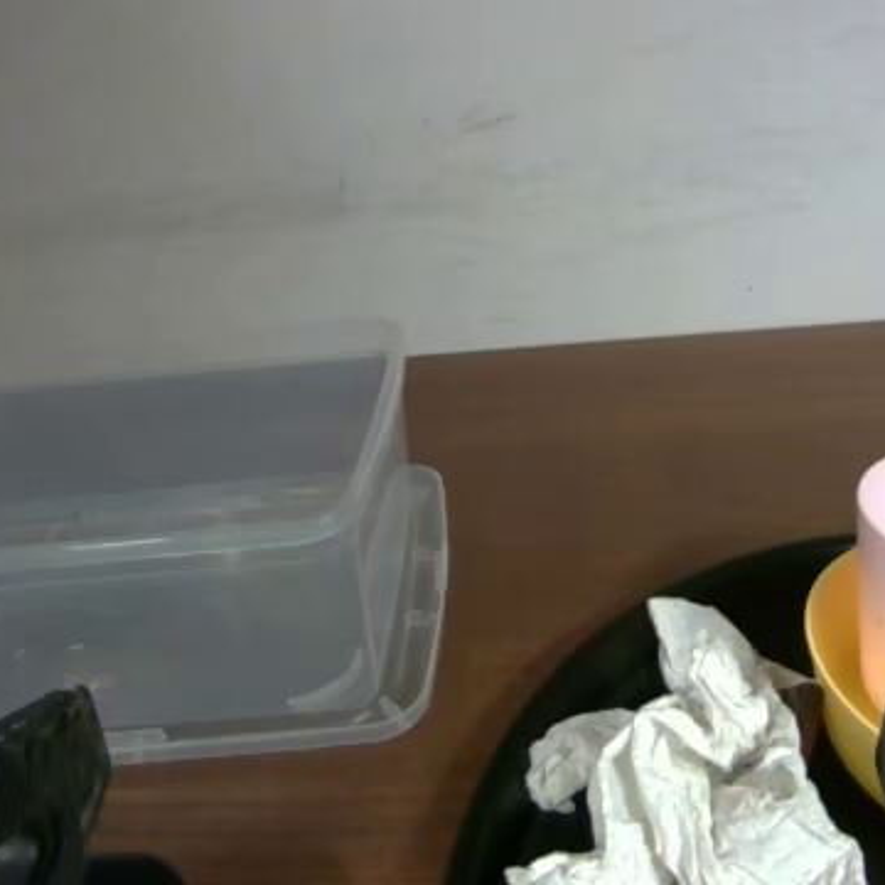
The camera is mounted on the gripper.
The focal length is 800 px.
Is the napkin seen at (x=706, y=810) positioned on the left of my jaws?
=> No
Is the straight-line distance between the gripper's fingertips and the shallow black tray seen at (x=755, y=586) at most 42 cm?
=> Yes
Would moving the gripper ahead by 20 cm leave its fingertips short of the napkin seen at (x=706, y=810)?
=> No
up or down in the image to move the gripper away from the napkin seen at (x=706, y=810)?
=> Up
